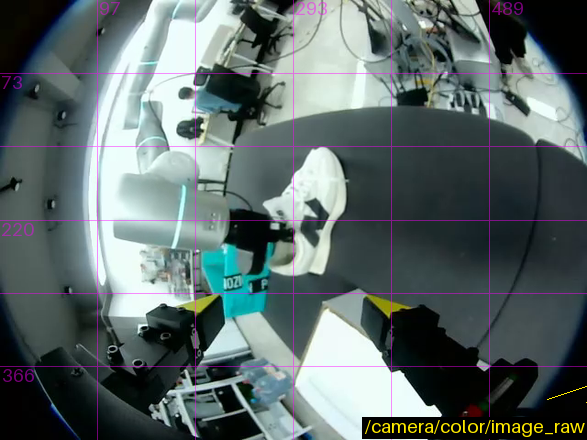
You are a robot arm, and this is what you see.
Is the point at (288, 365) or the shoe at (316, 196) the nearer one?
the shoe at (316, 196)
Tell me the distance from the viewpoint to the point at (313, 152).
39.8 cm
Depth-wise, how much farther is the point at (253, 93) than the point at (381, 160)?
156.0 cm
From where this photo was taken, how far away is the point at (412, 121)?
26.1 cm
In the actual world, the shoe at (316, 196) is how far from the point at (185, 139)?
311.3 cm
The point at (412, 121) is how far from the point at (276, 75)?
274.5 cm
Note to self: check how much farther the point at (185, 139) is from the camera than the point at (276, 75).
41.2 cm
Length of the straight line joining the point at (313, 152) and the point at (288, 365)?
230.5 cm
